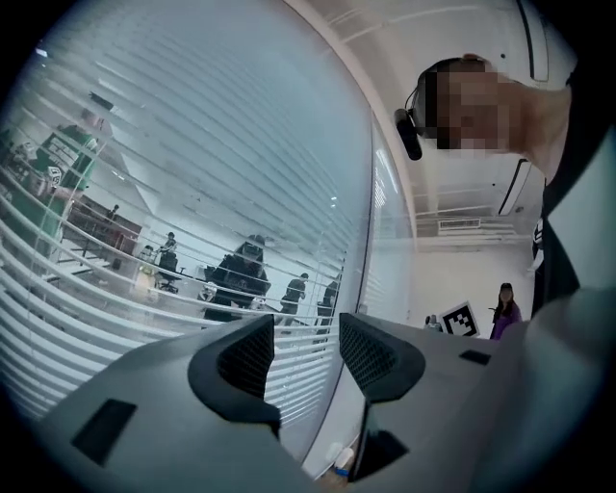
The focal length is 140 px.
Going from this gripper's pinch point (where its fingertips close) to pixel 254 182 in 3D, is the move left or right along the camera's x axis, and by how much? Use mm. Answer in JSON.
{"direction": "left", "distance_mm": 77}

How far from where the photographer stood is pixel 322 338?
255mm

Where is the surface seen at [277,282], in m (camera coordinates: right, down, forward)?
(-0.041, 0.053, 0.196)

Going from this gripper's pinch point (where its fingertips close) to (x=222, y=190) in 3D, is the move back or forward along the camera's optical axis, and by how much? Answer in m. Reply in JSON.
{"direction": "forward", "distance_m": 0.036}

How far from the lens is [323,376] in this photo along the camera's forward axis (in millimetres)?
249

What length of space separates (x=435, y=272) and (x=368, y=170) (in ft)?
10.81

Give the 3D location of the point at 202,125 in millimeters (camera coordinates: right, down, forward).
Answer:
(-121, -138, 117)

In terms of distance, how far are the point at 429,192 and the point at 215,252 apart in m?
3.02

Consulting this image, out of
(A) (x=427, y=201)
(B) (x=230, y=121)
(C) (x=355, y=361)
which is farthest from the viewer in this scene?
(A) (x=427, y=201)

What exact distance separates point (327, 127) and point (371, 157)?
280mm

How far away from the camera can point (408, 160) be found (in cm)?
171.4

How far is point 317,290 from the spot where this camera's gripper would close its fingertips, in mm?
148

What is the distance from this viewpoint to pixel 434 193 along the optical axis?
1954 mm

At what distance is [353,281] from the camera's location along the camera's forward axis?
333 mm

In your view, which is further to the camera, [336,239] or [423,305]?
[423,305]

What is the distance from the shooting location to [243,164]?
16.3 centimetres

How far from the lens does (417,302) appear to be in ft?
7.90

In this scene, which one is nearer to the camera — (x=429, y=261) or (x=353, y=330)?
(x=353, y=330)

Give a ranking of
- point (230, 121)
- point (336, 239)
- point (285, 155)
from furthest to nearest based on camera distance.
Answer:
1. point (336, 239)
2. point (285, 155)
3. point (230, 121)

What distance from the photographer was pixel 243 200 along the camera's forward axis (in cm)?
16.5

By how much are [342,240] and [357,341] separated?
0.25m

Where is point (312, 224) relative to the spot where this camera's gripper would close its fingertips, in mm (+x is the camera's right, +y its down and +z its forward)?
(0, -88, 141)

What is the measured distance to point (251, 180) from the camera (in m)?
0.17

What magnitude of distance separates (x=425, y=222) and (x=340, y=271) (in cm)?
342.9

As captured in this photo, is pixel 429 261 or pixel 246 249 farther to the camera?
pixel 429 261

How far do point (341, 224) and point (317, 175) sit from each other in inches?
4.60

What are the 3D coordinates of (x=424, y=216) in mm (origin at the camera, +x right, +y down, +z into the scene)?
(2410, -591, 2483)
